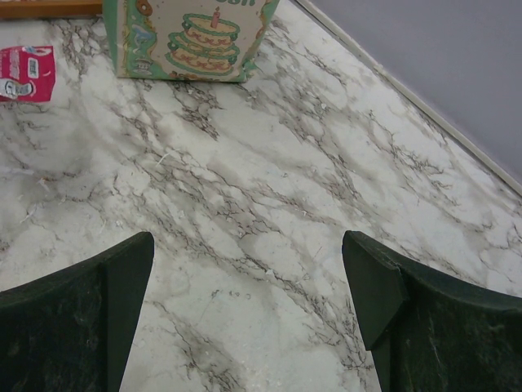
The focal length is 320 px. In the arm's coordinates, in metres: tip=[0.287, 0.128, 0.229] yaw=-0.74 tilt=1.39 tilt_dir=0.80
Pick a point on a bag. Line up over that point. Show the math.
Bag: at (185, 40)
Spot straight below the gripper: (210, 314)
Error right in the image ~ -0.059 m
Error up in the image ~ 0.302 m
Image right, in the arm's axes = (cos(yaw), sin(yaw)) = (cos(-0.74), sin(-0.74)) = (0.738, -0.674)
Image up, in the arm's axes = (-sin(yaw), cos(yaw)) = (0.674, 0.738)
Move = error right * image right + error up * image up = -0.059 * (0.738, -0.674) + 0.302 * (0.674, 0.738) = (0.160, 0.263) m
Target = tip + move = (0.287, 0.128) + (0.160, 0.263) = (0.447, 0.391) m
Length of the move = sqrt(0.160**2 + 0.263**2) = 0.308 m
Already lined up (within 0.02 m)? 0.308 >= 0.02, so no
